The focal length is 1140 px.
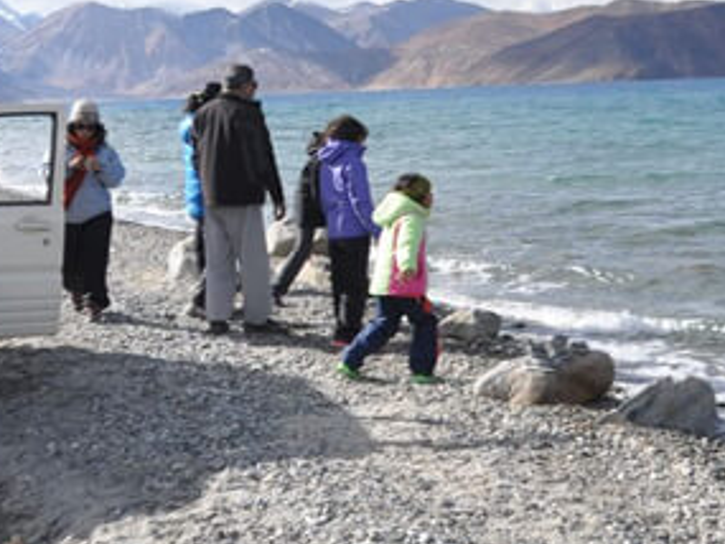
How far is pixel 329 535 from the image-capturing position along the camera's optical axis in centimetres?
585

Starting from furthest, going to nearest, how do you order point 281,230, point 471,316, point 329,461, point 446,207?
point 446,207
point 281,230
point 471,316
point 329,461

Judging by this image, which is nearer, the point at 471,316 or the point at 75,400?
the point at 75,400

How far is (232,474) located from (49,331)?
1848 millimetres

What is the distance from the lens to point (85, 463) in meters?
6.89

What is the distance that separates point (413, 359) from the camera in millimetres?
9721

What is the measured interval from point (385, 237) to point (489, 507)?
314 cm

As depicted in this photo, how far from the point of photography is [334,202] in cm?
1031

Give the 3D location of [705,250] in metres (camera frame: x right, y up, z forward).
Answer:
(5.87, 0.40, 19.93)

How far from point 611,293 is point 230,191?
8.03 metres

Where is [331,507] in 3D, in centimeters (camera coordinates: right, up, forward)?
(-17, -125, 627)

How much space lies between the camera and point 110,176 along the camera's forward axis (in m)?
10.7

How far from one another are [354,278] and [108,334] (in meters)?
2.40

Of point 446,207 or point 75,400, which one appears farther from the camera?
point 446,207

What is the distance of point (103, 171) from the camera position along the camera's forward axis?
1066 cm

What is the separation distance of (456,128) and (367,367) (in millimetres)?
68067

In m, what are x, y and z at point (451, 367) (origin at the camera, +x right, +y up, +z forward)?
(0.83, -0.88, 10.94)

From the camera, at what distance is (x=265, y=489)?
6.54m

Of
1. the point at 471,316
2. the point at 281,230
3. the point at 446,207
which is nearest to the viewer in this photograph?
the point at 471,316

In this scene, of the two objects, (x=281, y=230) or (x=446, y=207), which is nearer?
(x=281, y=230)

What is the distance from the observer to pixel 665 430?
30.4 feet

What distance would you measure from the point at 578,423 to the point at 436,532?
11.2 ft

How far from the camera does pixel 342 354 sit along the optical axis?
34.5ft
